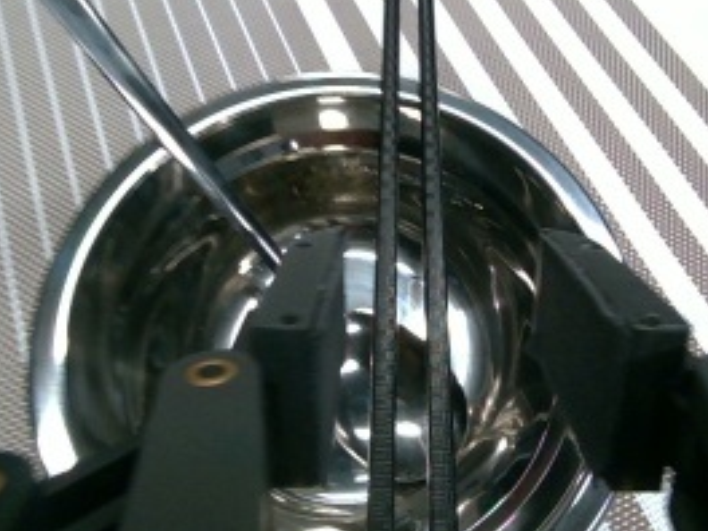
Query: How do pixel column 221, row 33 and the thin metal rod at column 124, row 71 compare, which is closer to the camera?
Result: The closer one is the thin metal rod at column 124, row 71.
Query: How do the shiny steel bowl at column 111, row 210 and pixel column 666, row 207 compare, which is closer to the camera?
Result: The closer one is the shiny steel bowl at column 111, row 210.
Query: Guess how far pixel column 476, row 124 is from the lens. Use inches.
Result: About 6.0 in from the camera.
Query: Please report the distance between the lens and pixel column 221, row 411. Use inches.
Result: The camera is 2.6 in from pixel column 221, row 411.
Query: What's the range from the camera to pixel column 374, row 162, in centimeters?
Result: Approximately 17.1 cm.
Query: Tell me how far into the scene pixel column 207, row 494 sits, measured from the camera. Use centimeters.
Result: Pixel column 207, row 494 sits about 5.4 cm away.
